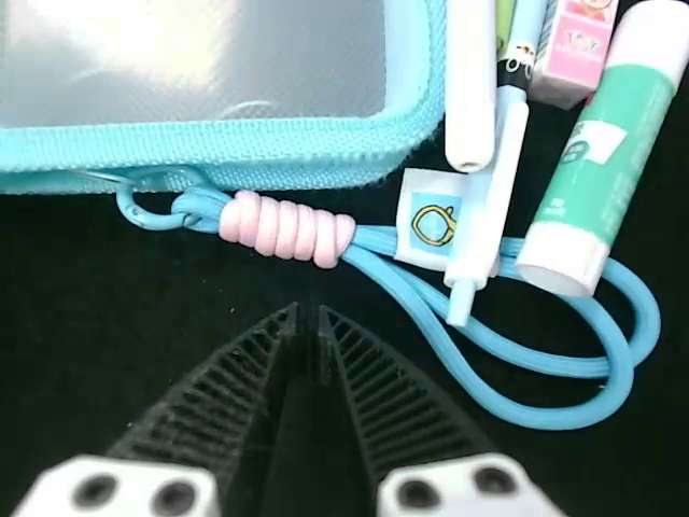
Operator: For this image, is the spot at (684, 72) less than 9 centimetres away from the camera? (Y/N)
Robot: N
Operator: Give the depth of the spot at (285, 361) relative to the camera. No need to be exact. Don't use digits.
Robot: Eleven centimetres
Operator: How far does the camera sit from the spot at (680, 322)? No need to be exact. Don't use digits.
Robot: Fourteen centimetres
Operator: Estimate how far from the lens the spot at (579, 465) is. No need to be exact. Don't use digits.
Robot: Fourteen centimetres
